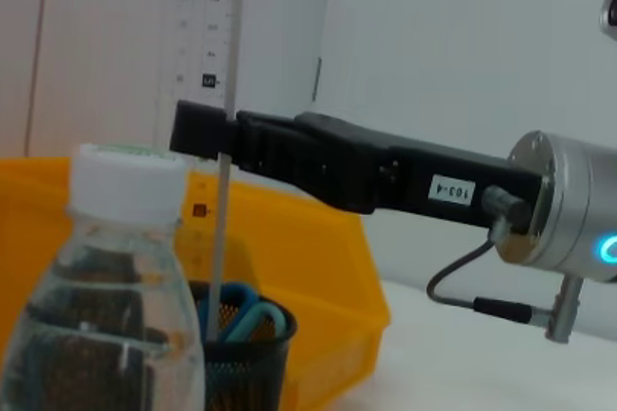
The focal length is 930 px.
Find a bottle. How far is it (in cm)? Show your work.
Position in the image: (101, 385)
Edge pixels: (3, 366), (203, 386)
Apparent size = √((203 − 3)² + (386 − 366)²) = 201 px
Real size ≈ 5.6 cm
Distance from the camera = focal length × real size / apparent size = 930 × 5.6 / 201 = 25.9 cm
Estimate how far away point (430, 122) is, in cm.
88.8
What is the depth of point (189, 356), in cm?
27.2
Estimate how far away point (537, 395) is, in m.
0.662
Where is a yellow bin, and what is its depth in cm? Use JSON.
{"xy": [297, 248], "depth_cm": 57.1}
